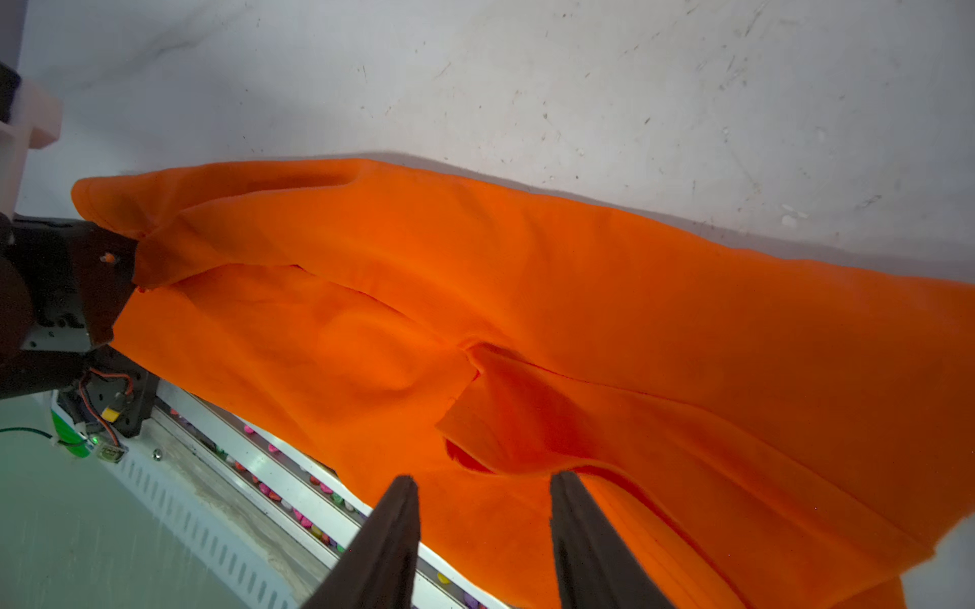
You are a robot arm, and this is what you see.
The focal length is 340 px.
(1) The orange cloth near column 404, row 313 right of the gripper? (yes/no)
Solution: no
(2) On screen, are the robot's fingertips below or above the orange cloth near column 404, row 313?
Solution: below
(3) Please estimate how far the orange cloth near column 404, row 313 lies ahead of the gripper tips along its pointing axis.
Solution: approximately 11 centimeters
